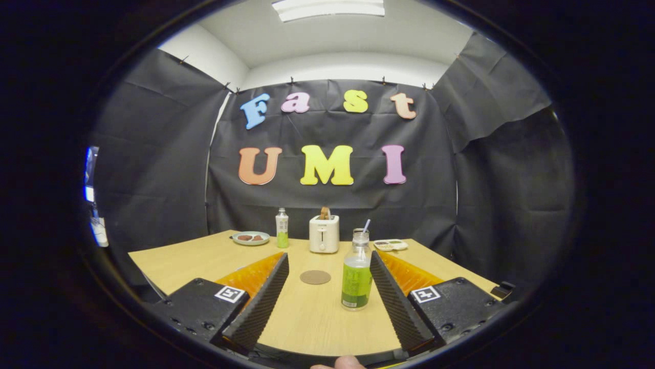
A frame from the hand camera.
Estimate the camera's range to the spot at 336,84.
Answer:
Maybe 1110 mm.
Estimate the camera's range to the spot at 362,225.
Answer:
Maybe 971 mm.
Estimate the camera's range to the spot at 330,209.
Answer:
Maybe 989 mm.
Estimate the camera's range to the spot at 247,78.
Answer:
Maybe 1323 mm.
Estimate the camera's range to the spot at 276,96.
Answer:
Maybe 1123 mm.
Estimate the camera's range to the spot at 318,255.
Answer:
Maybe 622 mm.
